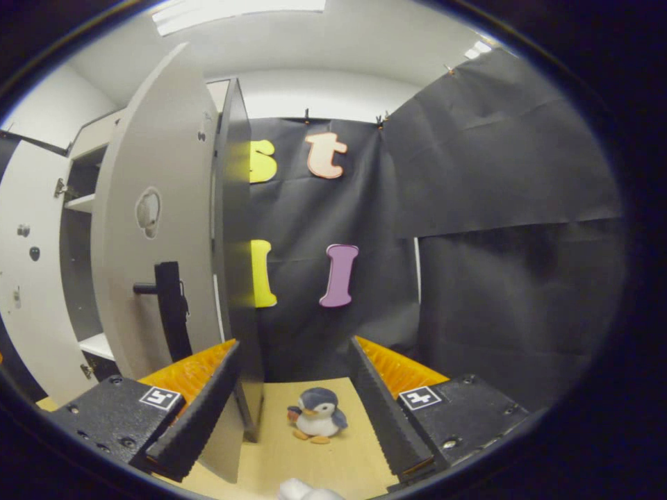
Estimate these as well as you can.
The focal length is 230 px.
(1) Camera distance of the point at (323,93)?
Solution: Depth: 0.990 metres.
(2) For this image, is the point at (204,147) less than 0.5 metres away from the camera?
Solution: yes
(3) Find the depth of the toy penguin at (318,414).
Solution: Roughly 0.387 metres.
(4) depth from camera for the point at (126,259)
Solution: Somewhere near 0.114 metres.
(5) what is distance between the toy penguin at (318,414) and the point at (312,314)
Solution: That's roughly 0.497 metres.
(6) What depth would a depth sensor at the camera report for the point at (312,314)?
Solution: 0.859 metres, roughly.
